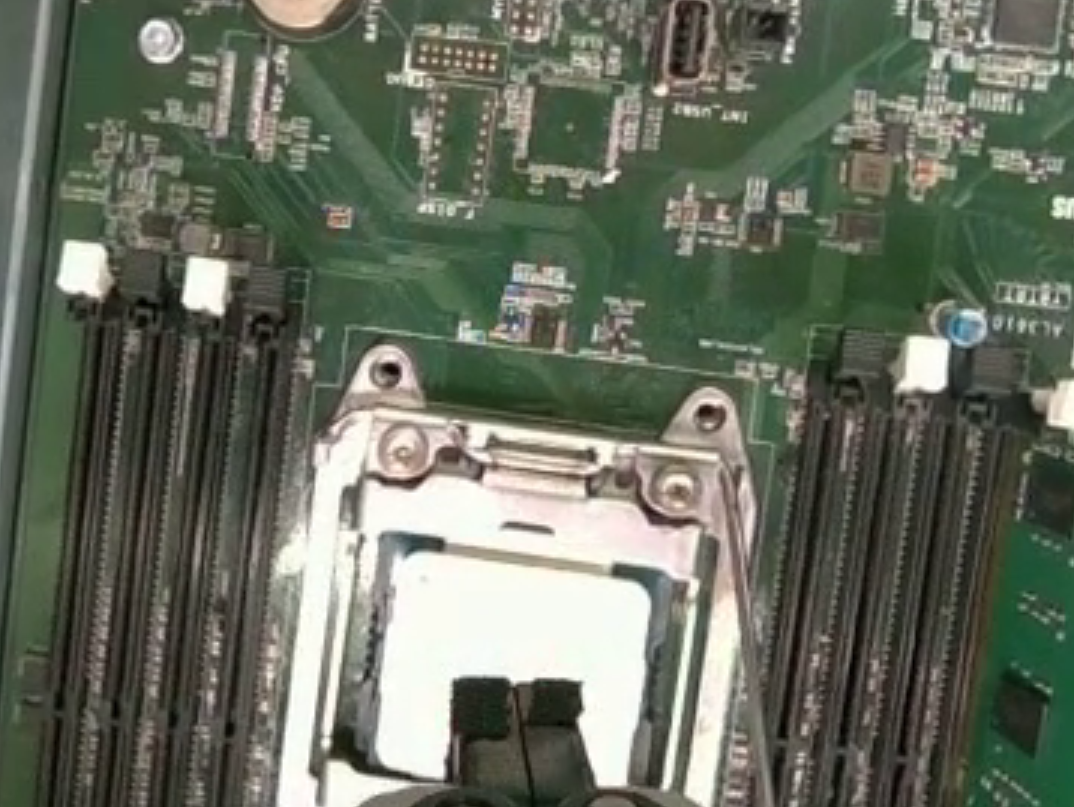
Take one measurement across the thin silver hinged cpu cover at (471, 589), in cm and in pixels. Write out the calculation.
Real size ≈ 7.8 cm
Edges: (297, 598), (749, 575)
Size in pixels = √((749 - 297)² + (598 - 575)²) = 453 px
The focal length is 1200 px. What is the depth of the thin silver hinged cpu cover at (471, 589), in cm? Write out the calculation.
Depth = focal length × real size / size in pixels = 1200 × 7.8 / 453 = 20.7 cm
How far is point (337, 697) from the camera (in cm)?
20.6
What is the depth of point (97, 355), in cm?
20.6
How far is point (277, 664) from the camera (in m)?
0.209
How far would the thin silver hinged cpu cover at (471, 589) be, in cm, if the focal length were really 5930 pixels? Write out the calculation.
Depth = focal length × real size / size in pixels = 5930 × 7.8 / 453 = 102.1 cm
